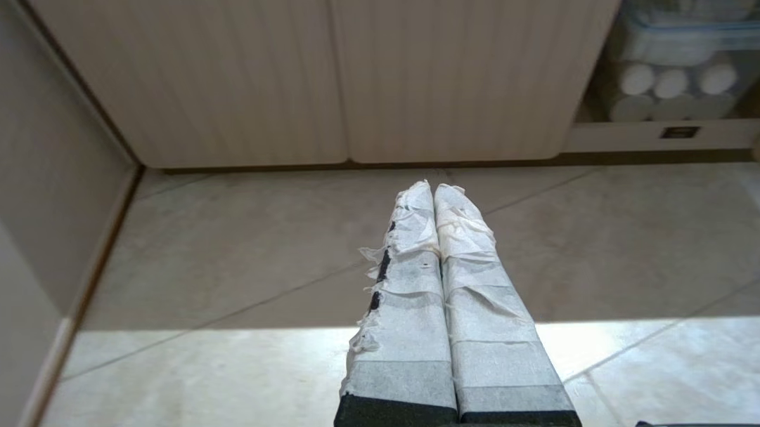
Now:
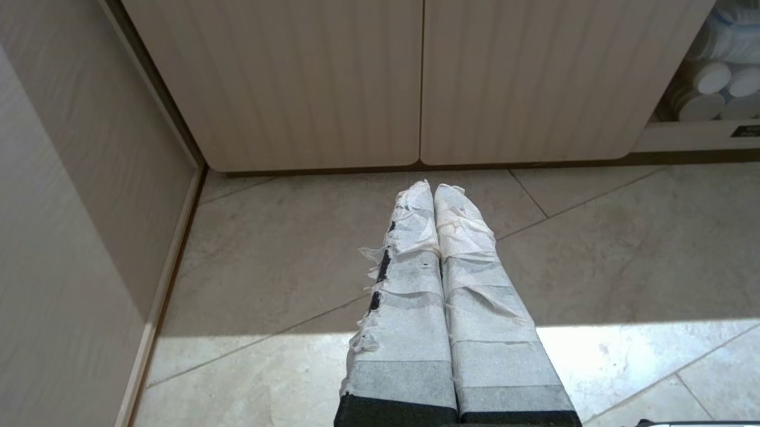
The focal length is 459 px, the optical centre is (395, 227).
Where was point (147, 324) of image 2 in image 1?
[66, 318]
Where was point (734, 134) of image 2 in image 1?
[663, 135]
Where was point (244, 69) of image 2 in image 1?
[159, 66]
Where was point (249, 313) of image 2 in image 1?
[171, 308]
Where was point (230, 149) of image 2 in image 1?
[160, 146]
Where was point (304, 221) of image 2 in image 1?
[236, 218]
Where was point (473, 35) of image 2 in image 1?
[382, 34]
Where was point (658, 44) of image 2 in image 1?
[569, 45]
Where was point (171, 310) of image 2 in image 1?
[93, 304]
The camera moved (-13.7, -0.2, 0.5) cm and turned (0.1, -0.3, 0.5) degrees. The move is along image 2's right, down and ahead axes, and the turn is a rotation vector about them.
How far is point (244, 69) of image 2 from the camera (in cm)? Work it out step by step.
Same point in image 1: (159, 66)
Lens distortion: small
Without the rotation = (159, 66) rotated by (-0.1, 0.3, -0.5) degrees = (161, 69)
Disparity in x = 161 − 244 = -83 px
Pixels from centre = 161 − 395 = -234 px
Depth = (focal length × move right − pixels from centre × move ahead) ÷ disparity = (459 × (-13.7) − (-234) × 0.5) ÷ (-83) = (-6288.3 − (-117)) ÷ (-83) = -6171.3 ÷ (-83) = 74.4 cm
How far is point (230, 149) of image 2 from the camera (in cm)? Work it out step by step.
Same point in image 1: (160, 146)
Lens distortion: small
Without the rotation = (160, 146) rotated by (-0.1, 0.3, -0.5) degrees = (162, 149)
Disparity in x = 162 − 230 = -68 px
Pixels from centre = 162 − 395 = -233 px
Depth = (focal length × move right − pixels from centre × move ahead) ÷ disparity = (459 × (-13.7) − (-233) × 0.5) ÷ (-68) = (-6288.3 − (-116.5)) ÷ (-68) = -6171.8 ÷ (-68) = 90.8 cm
